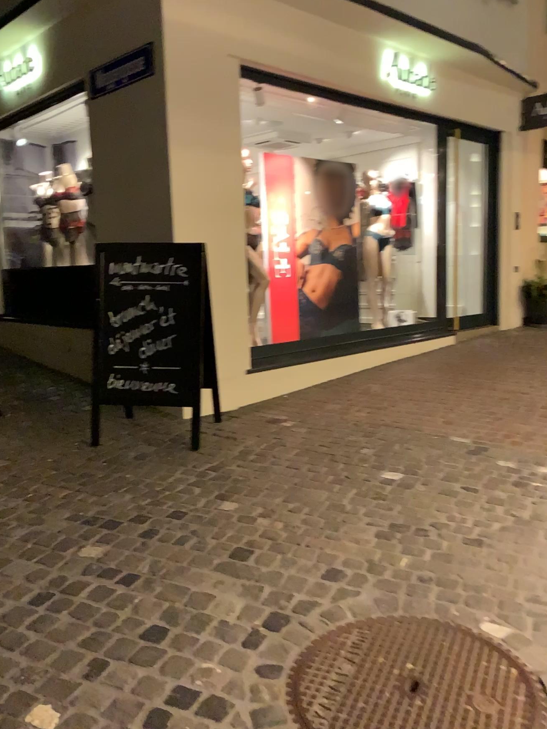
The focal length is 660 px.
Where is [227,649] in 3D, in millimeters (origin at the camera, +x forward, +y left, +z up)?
(2130, 144, -903)

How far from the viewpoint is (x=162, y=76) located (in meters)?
4.31

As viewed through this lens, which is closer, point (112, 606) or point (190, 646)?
point (190, 646)

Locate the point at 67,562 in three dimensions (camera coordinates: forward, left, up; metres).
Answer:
(2.68, 0.82, -0.79)

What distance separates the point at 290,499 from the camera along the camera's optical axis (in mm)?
3228

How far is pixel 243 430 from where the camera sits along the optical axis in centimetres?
436

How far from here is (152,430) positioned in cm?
431

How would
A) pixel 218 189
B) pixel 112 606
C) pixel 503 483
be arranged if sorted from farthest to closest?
pixel 218 189, pixel 503 483, pixel 112 606

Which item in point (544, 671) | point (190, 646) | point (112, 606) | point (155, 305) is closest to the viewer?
point (544, 671)

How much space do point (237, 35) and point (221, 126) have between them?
26.6 inches

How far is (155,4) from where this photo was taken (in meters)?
4.25

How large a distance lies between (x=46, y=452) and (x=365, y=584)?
223cm

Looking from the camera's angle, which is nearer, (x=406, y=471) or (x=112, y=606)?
(x=112, y=606)

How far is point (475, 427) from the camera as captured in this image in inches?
168

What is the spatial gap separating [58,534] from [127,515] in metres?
0.31

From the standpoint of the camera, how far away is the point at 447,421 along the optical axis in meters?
4.40

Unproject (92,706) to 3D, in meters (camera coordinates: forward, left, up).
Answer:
(1.89, 0.50, -0.95)

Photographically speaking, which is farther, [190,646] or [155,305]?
[155,305]

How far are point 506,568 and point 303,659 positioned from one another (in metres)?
0.94

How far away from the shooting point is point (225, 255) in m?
4.79

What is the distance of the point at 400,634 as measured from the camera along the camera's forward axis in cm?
218

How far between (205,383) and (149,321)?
811mm

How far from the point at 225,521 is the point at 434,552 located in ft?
3.04
